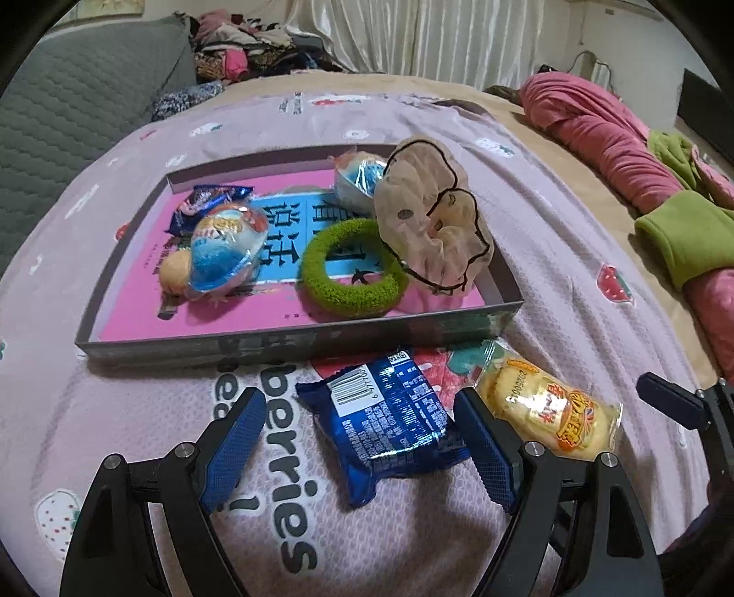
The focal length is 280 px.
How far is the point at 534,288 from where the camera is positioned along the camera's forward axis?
18.9 centimetres

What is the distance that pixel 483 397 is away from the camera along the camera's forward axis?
0.134 metres

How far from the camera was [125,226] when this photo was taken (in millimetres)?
230

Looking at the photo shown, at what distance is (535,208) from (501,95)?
4.736 ft

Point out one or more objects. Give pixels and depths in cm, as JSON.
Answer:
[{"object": "shallow grey cardboard tray", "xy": [294, 342], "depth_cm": 14.2}, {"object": "blue foil snack packet", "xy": [390, 420], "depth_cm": 11.6}]

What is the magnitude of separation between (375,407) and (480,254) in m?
0.117

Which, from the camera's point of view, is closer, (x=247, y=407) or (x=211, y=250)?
(x=247, y=407)

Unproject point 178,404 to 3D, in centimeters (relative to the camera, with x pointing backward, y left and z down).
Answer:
(-13.8, 11.0, 5.4)

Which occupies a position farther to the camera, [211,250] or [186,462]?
[211,250]

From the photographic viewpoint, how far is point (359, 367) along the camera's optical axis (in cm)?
13.9

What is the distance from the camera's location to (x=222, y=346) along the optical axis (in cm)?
13.6

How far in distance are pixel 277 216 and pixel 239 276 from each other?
0.094 meters

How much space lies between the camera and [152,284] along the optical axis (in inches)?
7.27

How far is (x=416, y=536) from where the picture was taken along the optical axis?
0.098m

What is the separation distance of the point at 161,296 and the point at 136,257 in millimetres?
72

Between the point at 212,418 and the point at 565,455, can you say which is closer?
the point at 565,455

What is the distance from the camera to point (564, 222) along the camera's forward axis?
253mm

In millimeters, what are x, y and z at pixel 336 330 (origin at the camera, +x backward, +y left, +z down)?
(-139, 13, 8)
